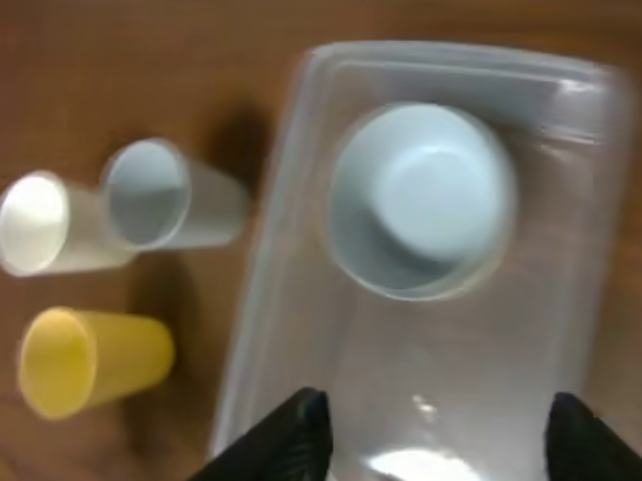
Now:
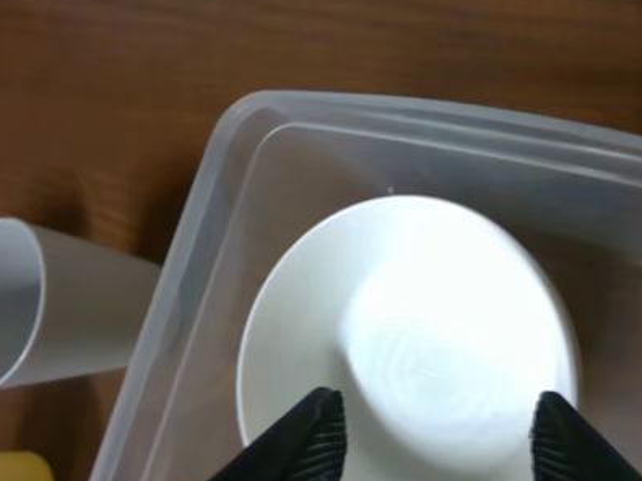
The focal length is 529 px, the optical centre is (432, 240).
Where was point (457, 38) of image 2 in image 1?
[420, 7]
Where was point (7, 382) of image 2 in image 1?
[164, 241]
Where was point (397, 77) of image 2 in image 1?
[383, 35]
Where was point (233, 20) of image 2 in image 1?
[256, 1]
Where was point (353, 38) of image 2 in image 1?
[349, 10]
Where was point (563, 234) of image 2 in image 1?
[495, 123]
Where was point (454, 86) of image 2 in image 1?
[421, 39]
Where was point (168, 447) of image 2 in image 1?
[286, 249]
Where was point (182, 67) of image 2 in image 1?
[220, 38]
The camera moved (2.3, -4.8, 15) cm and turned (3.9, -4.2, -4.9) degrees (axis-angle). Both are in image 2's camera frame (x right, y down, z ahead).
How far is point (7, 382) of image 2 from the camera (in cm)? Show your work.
Match in image 1: (164, 241)
Lens distortion: small
With the camera's turn undone = (164, 241) rotated by (-3.9, 4.2, 4.9) degrees = (210, 256)
Disparity in x = 210 - 7 = 203 px
Pixels from centre = 210 - 432 = -222 px
Depth = (focal length × move right - pixels from centre × move ahead) / disparity = (529 × 2.3 - (-222) × 15) / 203 = (1216.7 - (-3330)) / 203 = 4546.7 / 203 = 22.4 cm
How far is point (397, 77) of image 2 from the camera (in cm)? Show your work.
Match in image 1: (383, 35)
Lens distortion: small
With the camera's turn undone = (383, 35) rotated by (-3.9, 4.2, 4.9) degrees = (438, 74)
Disparity in x = 438 - 397 = 41 px
Pixels from centre = 438 - 432 = 6 px
Depth = (focal length × move right - pixels from centre × move ahead) / disparity = (529 × 2.3 - 6 × 15) / 41 = (1216.7 - 90) / 41 = 1126.7 / 41 = 27.5 cm
